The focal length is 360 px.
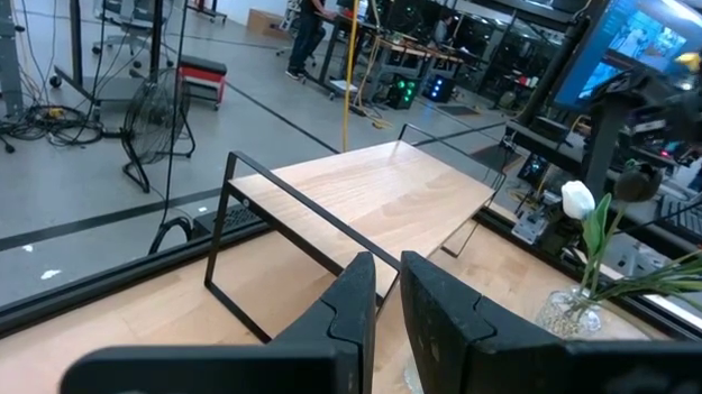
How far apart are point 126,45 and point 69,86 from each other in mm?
756

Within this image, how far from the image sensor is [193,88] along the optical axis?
3.066 metres

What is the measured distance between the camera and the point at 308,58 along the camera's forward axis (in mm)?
4525

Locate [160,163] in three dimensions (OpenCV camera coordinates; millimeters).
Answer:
(-1163, -205, 2204)

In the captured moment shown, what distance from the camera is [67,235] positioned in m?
1.543

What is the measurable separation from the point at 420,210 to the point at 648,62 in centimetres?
123.3

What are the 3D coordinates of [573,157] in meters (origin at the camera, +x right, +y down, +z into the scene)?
(0.664, -0.117, 1.079)

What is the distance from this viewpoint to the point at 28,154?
1.917 metres

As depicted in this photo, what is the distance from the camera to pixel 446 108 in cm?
479.7

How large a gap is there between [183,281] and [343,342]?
1.403ft

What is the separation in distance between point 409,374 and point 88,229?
1.724m

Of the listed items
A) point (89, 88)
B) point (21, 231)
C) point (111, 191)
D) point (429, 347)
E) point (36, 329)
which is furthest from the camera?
point (89, 88)

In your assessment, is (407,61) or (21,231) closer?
(21,231)

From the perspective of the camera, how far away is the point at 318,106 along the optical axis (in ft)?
12.813

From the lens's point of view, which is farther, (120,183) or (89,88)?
(89,88)

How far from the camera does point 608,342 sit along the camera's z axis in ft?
0.117

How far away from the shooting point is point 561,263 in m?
0.757

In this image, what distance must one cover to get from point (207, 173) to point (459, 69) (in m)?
3.416

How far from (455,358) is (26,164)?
2.452 m

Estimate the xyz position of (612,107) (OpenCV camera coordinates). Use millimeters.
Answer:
(535, -184, 737)

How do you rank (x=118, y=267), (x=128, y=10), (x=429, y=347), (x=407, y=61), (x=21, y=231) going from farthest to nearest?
(x=407, y=61)
(x=128, y=10)
(x=21, y=231)
(x=118, y=267)
(x=429, y=347)

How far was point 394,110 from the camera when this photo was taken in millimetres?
4608
